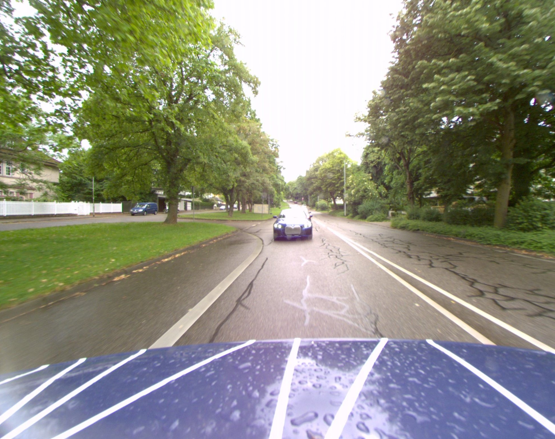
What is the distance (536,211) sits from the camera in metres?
8.70

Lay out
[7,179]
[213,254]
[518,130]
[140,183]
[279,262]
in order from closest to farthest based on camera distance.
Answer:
[279,262], [213,254], [518,130], [140,183], [7,179]

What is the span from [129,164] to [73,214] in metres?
16.4

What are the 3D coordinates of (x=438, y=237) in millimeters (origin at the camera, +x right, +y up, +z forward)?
(8363, -896, 12705)

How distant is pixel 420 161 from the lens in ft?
80.1

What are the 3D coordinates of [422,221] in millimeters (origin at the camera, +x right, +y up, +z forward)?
(9417, -116, 15857)

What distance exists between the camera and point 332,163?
40.5 meters

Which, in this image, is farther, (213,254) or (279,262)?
(213,254)

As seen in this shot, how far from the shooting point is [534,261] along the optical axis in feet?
25.5

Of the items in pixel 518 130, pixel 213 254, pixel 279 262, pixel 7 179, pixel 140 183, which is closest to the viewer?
pixel 279 262

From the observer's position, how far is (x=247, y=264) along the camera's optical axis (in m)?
7.81

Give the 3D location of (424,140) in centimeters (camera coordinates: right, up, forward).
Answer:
(535, 285, 879)

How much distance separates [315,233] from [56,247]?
11.4 m

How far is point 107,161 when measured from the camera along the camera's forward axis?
16.3 meters

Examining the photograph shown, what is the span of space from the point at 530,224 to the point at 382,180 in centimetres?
2789

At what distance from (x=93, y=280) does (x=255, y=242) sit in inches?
268

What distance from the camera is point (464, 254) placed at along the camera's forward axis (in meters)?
8.63

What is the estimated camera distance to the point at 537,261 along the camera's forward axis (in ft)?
25.4

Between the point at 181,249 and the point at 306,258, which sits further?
the point at 181,249

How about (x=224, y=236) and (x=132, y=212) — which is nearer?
(x=224, y=236)

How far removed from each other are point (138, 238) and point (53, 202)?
25605mm

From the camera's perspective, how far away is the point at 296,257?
27.7 ft

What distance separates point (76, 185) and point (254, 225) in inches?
982
